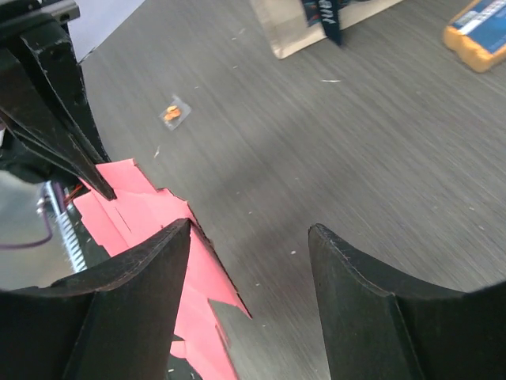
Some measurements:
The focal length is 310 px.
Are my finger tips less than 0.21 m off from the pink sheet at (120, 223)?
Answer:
Yes.
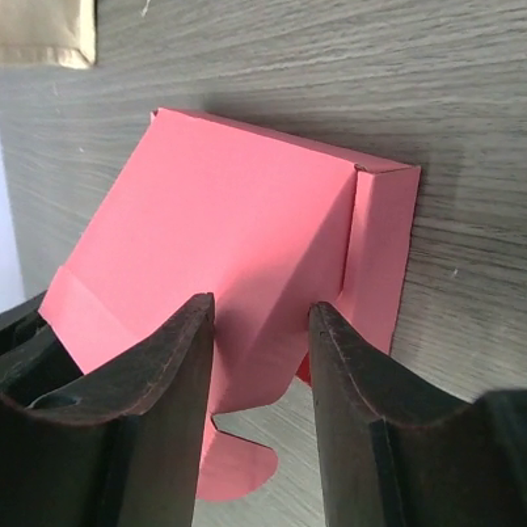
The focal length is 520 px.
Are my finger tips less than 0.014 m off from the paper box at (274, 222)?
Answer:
No.
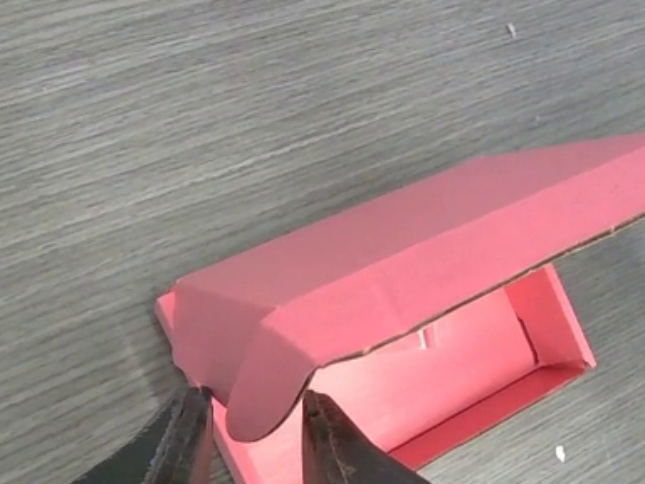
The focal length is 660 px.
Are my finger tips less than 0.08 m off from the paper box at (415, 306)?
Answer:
Yes.
